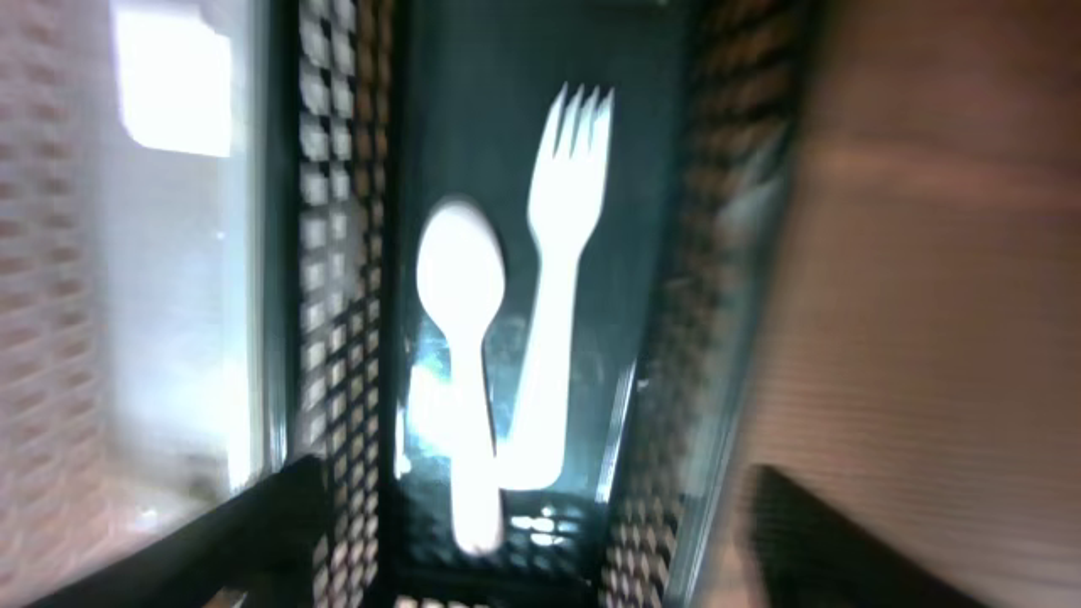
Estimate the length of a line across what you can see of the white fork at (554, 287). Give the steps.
Real size ~ 16.7 cm
Edges: (530, 488), (579, 89)
Apparent size = sqrt((579 - 530)**2 + (488 - 89)**2) = 402 px
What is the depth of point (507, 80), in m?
0.200
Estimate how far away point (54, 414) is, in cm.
25.6
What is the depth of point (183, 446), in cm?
25.5
